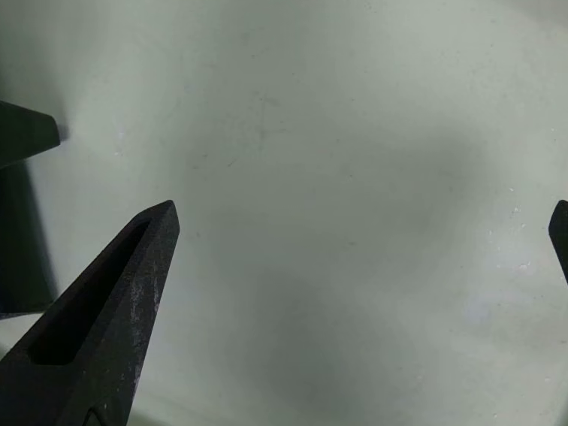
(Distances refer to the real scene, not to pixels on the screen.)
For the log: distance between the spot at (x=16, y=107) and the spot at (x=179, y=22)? About 7.6 centimeters, straight-line.
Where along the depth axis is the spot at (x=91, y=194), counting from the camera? Its depth is about 22.2 centimeters.
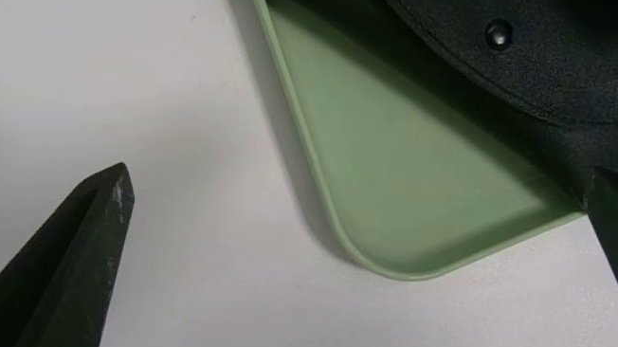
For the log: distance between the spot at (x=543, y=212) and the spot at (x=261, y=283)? About 11.8 centimeters, straight-line.
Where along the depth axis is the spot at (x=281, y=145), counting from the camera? Its depth is about 23.0 centimeters.
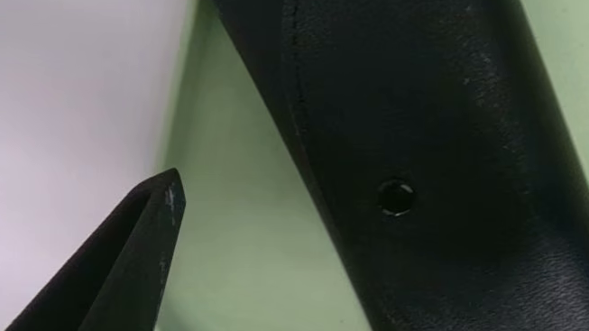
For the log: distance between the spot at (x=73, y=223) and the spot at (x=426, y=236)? About 11.8 centimeters, straight-line.
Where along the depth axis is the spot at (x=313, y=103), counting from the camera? Its depth is about 14.1 centimeters.
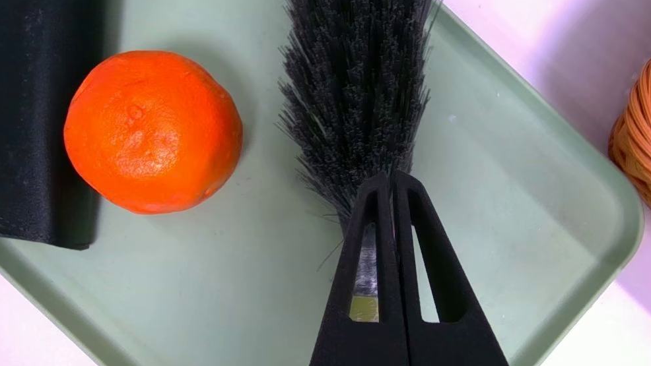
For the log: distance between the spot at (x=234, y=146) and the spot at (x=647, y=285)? About 24.5 centimeters, straight-line.
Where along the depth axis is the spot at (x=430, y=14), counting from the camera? Its depth is about 25.2 centimeters.
